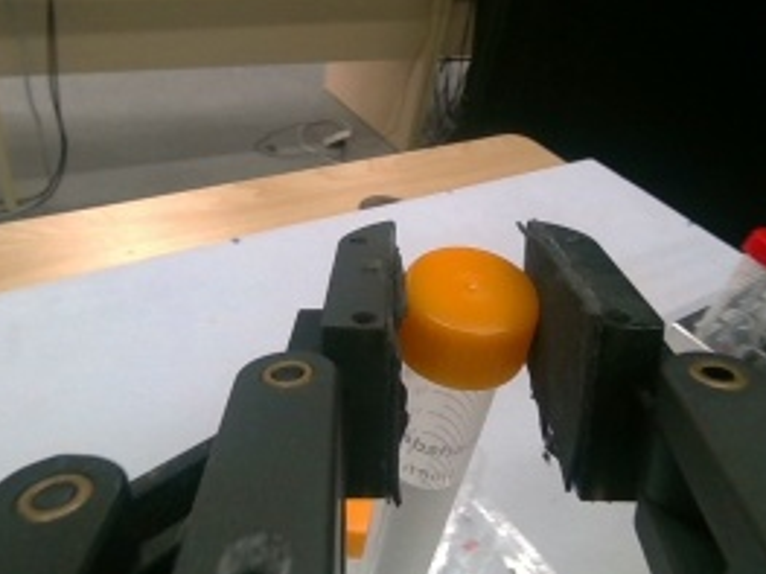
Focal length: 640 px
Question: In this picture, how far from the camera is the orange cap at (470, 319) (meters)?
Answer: It's about 0.097 meters away.

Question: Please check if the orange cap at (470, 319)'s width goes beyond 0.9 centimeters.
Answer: Yes.

